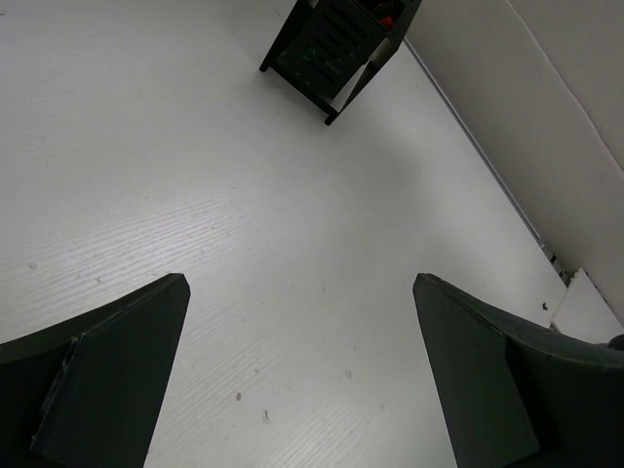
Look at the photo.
Determine whether point (307, 88) is located at a distance greater than 36in from the camera. Write 1 for yes and 0 for no.
0
How far away does point (74, 120) sit from the point where this was shot? Round it.
12in.
What distance separates point (479, 90) from the camera? Round it.
27in.
Please tell me the depth of point (586, 40) as seen from the camera. Round it.
22in.
For the log: distance between point (307, 88) and point (142, 19)? Round it.
7in.
How far does the camera sit from point (437, 153)? Round it.
23in.
Tell me the distance from the camera to point (142, 19). Round it.
15in.
